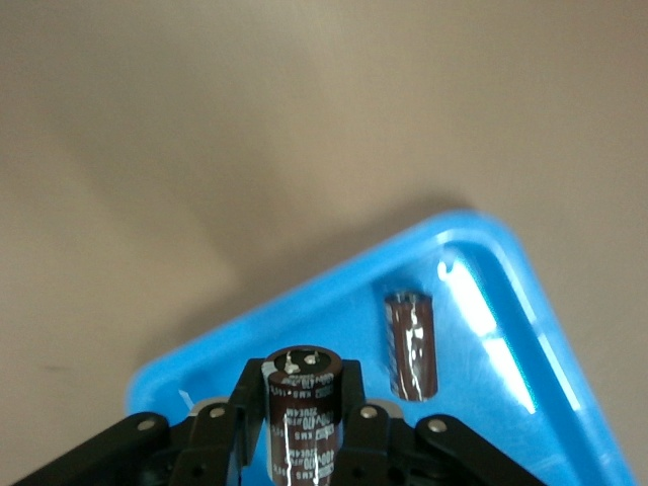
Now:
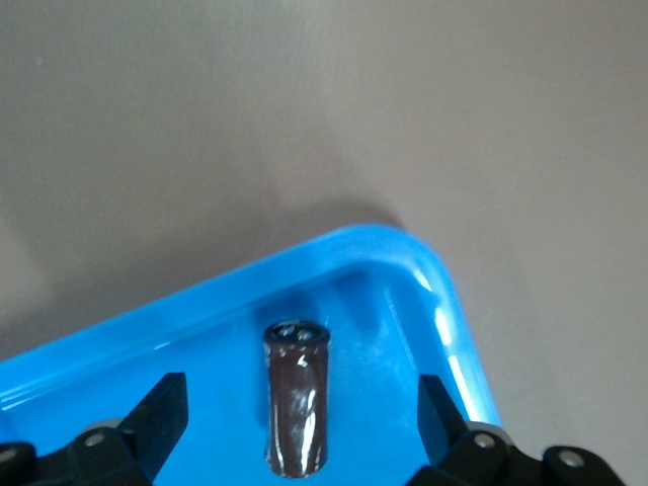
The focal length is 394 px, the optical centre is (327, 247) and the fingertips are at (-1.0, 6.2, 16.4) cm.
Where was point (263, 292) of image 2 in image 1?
[379, 270]
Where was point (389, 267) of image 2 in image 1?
[472, 243]
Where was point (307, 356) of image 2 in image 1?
[417, 314]
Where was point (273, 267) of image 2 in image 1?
[385, 251]
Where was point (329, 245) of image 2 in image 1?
[427, 231]
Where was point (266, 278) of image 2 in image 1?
[381, 260]
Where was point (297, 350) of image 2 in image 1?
[409, 310]
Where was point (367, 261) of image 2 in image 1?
[454, 240]
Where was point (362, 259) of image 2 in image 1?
[451, 239]
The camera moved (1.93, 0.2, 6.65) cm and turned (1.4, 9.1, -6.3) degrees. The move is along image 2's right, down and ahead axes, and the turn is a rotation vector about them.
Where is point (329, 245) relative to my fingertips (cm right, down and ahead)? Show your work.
In image 1: (427, 231)
Lens distortion: small
Corrected for the turn = (427, 231) rotated by (-1.4, -9.1, 6.3) degrees = (363, 248)
Disparity in x = 363 - 329 = 34 px
Pixels from centre = 363 - 327 = 36 px
Depth = (focal length * move right - pixels from centre * move ahead) / disparity = (394 * 1.93 - 36 * 6.65) / 34 = (760.42 - 239.4) / 34 = 521.02 / 34 = 15.3 cm
Right of the camera = (x - centre x) * depth / focal length = (329 - 327) * 15.3 / 394 = 0.1 cm
Down from the camera = (y - centre y) * depth / focal length = (245 - 247) * 15.3 / 394 = -0.1 cm
Offset = (right, down, depth) - fingertips = (0.1, -0.1, 15.3) - (-1.0, 6.2, 16.4) = (1.1, -6.3, -1.1) cm
Between the fingers? no
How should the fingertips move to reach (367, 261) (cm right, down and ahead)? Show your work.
In image 1: (454, 240)
Lens distortion: small, but the parallax is too slight for a reliable depth
Estimated depth: about 15.1 cm
Right of the camera = (x - centre x) * depth / focal length = (367 - 327) * 15.1 / 394 = 1.5 cm
Down from the camera = (y - centre y) * depth / focal length = (261 - 247) * 15.1 / 394 = 0.5 cm
Offset = (right, down, depth) - fingertips = (1.5, 0.5, 15.1) - (-1.0, 6.2, 16.4) = (2.5, -5.7, -1.3) cm
Between the fingers? no
